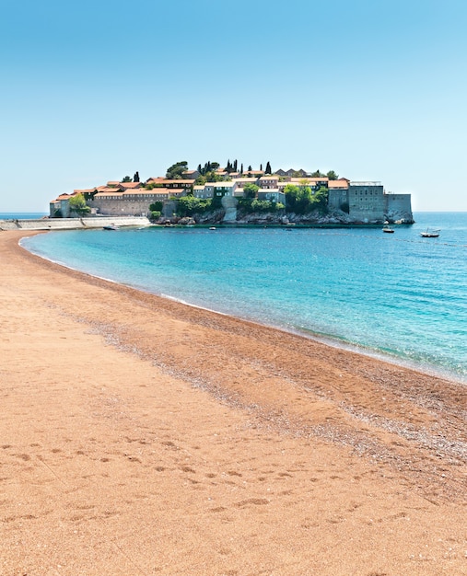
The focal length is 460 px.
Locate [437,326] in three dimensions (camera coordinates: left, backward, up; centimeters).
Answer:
(-921, -2075, -173)

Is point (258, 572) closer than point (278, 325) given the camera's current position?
Yes

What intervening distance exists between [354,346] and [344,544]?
11.9m

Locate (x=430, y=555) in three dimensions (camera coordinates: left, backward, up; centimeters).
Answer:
(-253, -589, -344)

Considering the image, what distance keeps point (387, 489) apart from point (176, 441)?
12.4 ft

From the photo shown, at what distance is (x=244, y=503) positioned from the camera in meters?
6.77

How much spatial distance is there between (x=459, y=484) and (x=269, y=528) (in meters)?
3.72

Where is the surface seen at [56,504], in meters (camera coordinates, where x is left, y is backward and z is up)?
(2.43, -6.30, -2.98)

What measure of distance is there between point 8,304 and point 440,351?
1877cm

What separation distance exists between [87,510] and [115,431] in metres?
2.59

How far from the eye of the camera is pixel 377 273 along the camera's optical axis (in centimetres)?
4166

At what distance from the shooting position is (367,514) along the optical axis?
673 cm

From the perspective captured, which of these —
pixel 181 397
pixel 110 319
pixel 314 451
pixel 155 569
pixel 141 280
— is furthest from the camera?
pixel 141 280

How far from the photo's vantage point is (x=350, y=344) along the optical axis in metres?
17.6

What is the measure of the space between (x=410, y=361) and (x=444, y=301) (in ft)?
44.8

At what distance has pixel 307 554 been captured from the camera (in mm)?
5777

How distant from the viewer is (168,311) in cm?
2250

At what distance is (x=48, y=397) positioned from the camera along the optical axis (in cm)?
1018

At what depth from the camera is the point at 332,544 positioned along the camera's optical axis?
601cm

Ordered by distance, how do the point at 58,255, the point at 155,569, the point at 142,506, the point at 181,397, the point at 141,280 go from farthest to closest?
the point at 58,255 > the point at 141,280 > the point at 181,397 > the point at 142,506 > the point at 155,569

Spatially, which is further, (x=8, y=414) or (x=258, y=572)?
(x=8, y=414)

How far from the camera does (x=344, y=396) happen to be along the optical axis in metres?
11.8
